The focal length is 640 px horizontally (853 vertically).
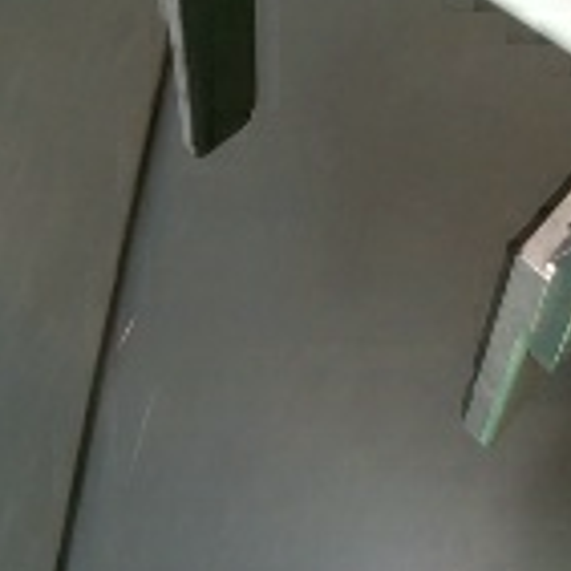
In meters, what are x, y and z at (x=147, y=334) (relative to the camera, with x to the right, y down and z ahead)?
(-0.064, 0.017, 0.295)

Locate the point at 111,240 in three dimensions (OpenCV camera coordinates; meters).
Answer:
(-0.082, -0.015, 0.306)

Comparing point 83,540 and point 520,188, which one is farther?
point 83,540

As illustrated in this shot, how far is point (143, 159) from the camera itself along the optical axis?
325 mm

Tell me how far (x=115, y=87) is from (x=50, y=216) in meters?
0.062

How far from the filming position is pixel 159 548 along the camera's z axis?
0.257 meters

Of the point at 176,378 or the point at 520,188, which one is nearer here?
the point at 520,188

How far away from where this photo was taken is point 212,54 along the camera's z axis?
160 millimetres

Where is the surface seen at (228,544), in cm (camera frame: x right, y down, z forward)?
(-2.2, 7.7, 24.6)

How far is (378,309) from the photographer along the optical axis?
0.254 metres

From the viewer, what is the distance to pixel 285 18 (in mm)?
324

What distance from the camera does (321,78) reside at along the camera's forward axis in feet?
0.995

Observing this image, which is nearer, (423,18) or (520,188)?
(520,188)

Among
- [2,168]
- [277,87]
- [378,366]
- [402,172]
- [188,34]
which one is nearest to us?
[188,34]

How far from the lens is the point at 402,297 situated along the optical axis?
0.252m

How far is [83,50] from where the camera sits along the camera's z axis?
319 mm

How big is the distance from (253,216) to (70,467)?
0.117 meters

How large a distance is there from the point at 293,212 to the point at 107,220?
0.298 ft

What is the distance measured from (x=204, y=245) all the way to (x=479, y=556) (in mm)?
160

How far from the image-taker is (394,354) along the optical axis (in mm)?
245

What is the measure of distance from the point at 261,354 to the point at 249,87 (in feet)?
0.368

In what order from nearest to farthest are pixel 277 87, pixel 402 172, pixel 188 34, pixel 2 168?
1. pixel 188 34
2. pixel 402 172
3. pixel 2 168
4. pixel 277 87

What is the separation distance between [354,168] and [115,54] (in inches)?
5.21
